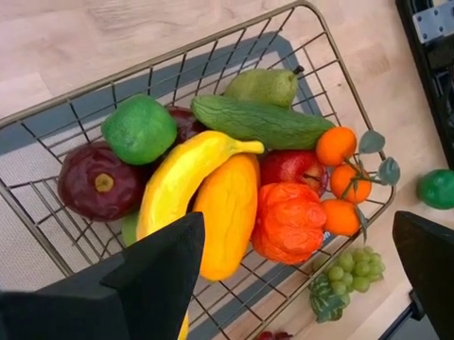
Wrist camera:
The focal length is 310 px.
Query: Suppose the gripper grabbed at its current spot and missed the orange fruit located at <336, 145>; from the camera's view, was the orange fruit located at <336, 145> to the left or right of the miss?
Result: Right.
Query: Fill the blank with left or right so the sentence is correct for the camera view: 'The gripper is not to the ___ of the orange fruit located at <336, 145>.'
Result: Right.
